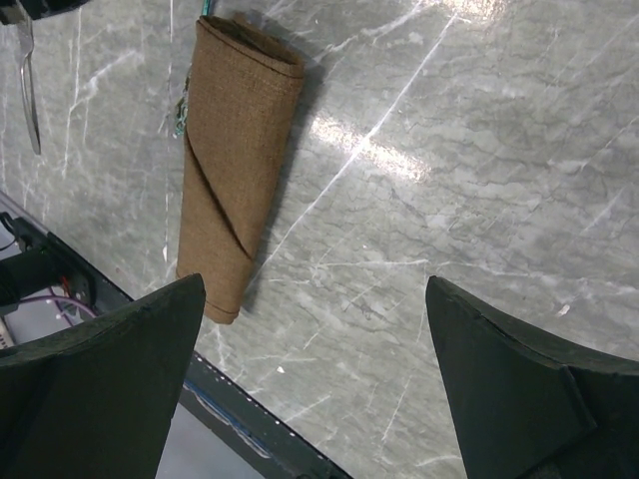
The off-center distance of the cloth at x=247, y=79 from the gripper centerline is 0.047 m to the left.
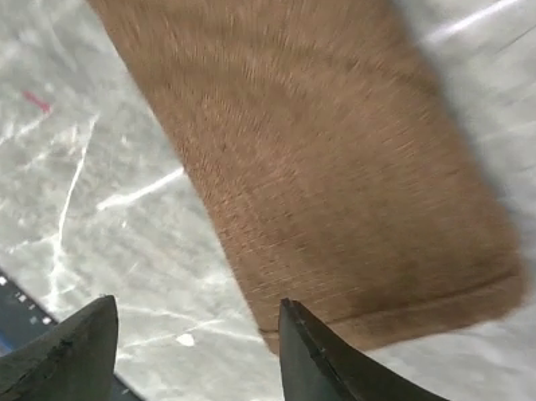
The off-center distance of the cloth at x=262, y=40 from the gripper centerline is 0.020 m to the right.
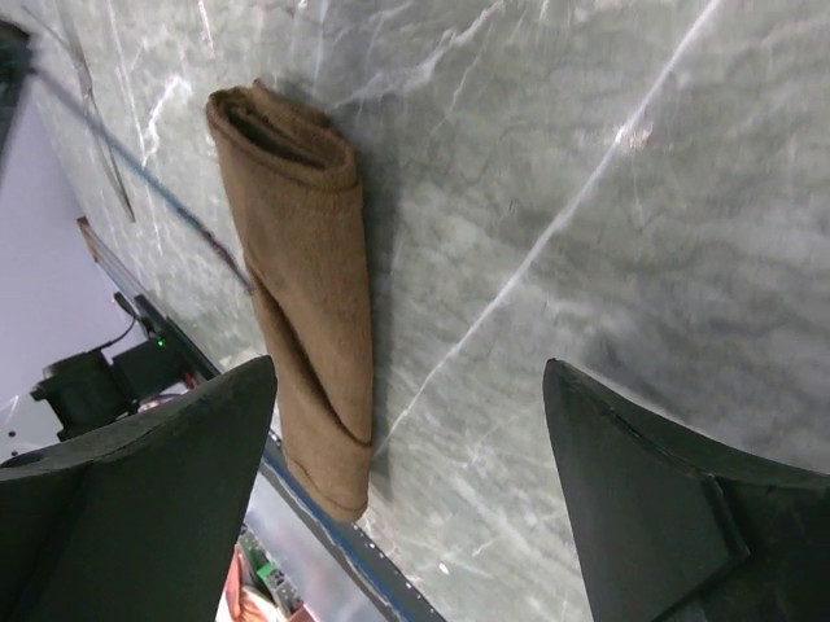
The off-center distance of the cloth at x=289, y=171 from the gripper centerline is 0.043 m to the left.
